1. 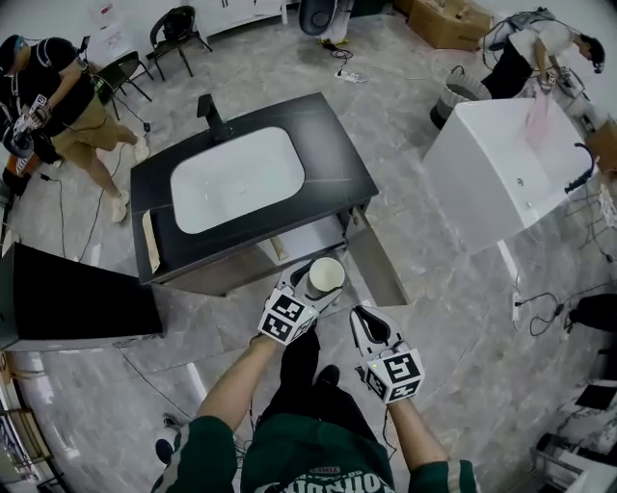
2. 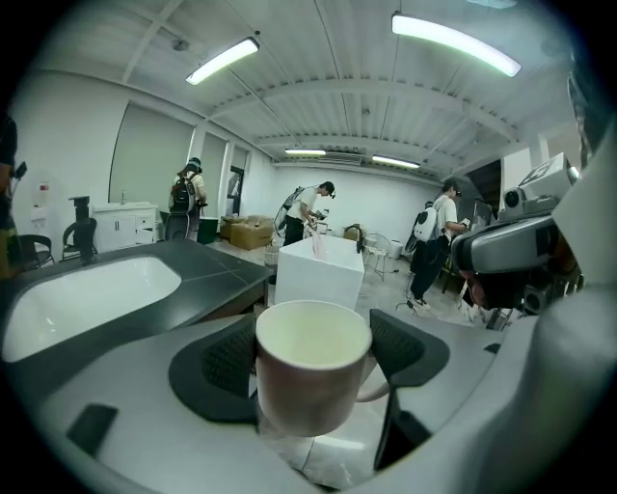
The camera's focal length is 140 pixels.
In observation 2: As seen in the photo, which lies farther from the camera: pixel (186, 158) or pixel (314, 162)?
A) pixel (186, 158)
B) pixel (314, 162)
B
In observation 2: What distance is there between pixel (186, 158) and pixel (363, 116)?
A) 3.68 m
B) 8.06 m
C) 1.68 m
A
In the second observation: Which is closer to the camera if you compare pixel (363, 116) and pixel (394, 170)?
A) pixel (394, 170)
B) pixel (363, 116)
B
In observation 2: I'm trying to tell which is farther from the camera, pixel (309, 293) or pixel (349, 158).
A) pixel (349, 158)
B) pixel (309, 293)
A
